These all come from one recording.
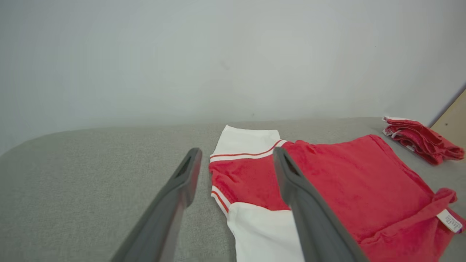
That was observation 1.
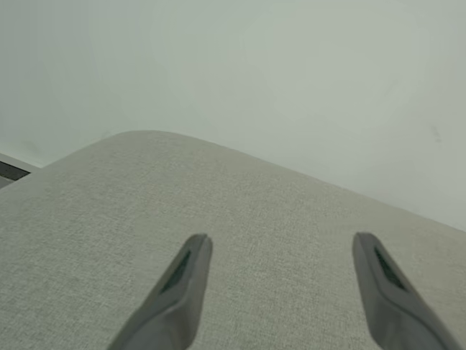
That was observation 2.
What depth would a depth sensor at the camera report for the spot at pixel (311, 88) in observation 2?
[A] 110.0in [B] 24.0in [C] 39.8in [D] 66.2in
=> B
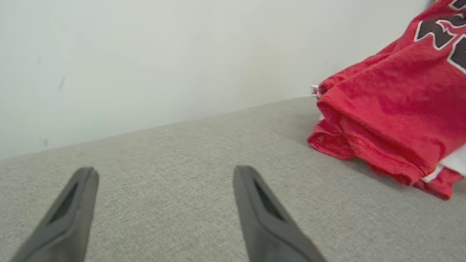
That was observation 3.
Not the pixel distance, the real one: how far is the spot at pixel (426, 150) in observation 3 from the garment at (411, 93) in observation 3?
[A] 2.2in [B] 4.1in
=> A
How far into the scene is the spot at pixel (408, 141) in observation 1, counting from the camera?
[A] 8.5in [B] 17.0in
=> B
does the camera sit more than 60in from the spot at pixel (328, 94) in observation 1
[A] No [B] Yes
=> A
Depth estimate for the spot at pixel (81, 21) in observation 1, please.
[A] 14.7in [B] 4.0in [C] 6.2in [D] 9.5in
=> A
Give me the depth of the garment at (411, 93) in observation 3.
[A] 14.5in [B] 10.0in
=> A
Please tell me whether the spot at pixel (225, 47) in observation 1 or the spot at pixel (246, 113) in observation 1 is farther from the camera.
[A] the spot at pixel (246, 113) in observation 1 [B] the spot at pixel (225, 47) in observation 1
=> A
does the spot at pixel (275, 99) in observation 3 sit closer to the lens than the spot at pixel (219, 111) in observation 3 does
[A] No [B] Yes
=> A
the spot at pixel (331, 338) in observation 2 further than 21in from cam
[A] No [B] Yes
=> A
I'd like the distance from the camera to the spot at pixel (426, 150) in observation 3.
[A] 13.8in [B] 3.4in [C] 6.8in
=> A
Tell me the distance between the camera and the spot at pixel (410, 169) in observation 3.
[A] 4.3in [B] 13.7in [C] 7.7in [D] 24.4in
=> B
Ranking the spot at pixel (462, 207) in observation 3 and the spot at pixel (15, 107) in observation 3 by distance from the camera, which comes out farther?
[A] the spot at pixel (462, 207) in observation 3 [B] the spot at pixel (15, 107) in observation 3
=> B
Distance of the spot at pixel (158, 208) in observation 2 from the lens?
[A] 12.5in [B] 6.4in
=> A
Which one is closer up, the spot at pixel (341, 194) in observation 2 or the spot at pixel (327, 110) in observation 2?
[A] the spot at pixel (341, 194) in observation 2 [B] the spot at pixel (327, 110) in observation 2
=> A
